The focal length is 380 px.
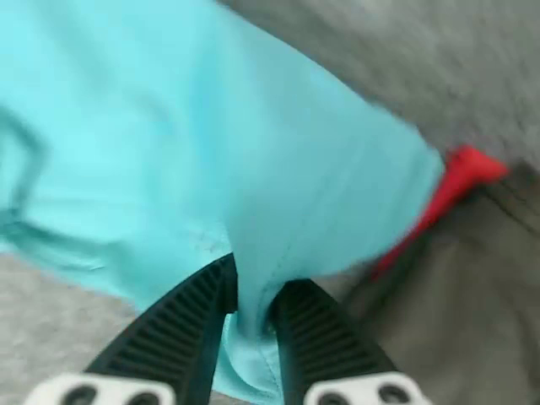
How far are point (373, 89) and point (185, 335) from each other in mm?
133

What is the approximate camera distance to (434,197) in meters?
0.18

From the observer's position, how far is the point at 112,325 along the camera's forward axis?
0.709ft

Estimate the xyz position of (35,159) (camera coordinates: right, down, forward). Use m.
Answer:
(-0.109, -0.020, 0.171)

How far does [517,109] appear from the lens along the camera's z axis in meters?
0.18

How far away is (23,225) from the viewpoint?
0.18 metres

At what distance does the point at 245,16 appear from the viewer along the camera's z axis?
0.16 metres

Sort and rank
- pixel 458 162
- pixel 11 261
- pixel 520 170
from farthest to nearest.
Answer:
pixel 11 261 → pixel 458 162 → pixel 520 170

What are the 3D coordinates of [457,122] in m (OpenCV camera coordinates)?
(0.084, -0.037, 0.178)

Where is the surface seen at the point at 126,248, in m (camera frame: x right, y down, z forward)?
(-0.074, 0.022, 0.186)

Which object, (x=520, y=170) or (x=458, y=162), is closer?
(x=520, y=170)

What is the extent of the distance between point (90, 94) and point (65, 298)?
0.376 ft

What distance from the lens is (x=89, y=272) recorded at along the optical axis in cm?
18.8

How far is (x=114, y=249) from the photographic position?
0.18m

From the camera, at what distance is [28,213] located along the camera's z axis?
17.7 cm

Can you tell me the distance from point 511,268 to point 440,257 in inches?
1.22

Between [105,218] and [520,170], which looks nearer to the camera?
[520,170]

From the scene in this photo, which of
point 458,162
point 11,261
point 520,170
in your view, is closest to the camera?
point 520,170

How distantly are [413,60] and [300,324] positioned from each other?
128mm

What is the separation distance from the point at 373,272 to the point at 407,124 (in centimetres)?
7.8

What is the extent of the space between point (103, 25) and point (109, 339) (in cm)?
16.6

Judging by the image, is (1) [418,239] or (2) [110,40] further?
(1) [418,239]

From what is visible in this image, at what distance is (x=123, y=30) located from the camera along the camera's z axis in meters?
0.16
